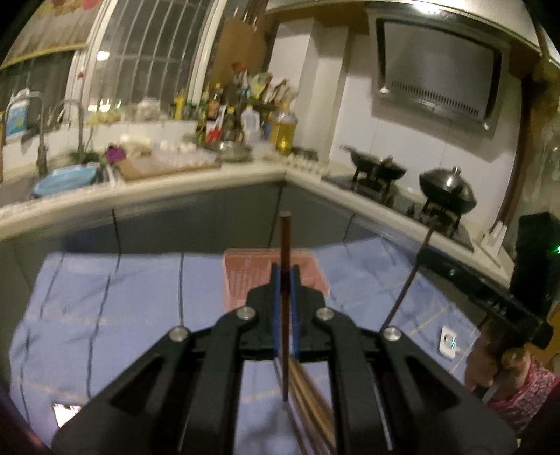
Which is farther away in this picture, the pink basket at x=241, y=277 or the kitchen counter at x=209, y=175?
Checking the pink basket at x=241, y=277 against the kitchen counter at x=209, y=175, the farther from the camera turns out to be the kitchen counter.

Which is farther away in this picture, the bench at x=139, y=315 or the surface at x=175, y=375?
Checking the bench at x=139, y=315 against the surface at x=175, y=375, the farther from the camera turns out to be the bench at x=139, y=315.

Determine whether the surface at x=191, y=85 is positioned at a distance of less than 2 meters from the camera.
yes

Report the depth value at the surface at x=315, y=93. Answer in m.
From where the picture was taken, the surface at x=315, y=93 is about 1.234 meters away.

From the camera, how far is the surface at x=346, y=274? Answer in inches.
The surface at x=346, y=274 has a depth from the camera of 21.7 inches.

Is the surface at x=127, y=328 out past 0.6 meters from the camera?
no

